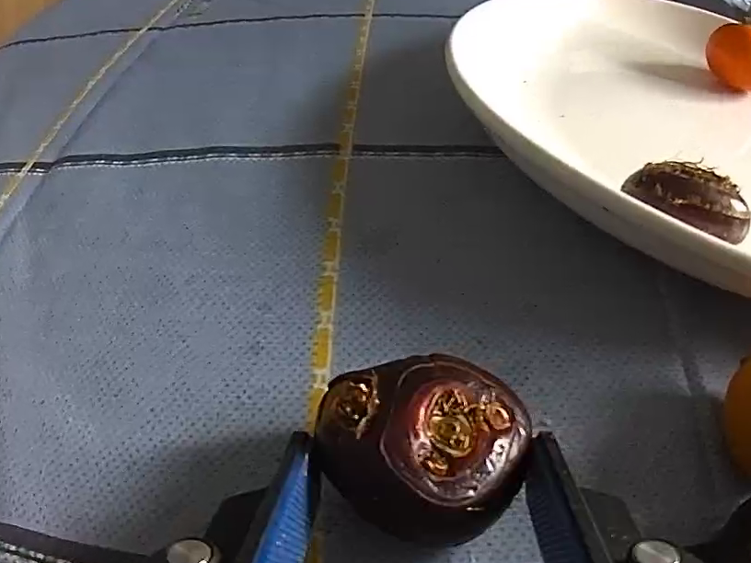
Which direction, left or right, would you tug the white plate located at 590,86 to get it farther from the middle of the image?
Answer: right
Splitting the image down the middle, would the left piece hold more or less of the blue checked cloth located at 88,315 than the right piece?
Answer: more
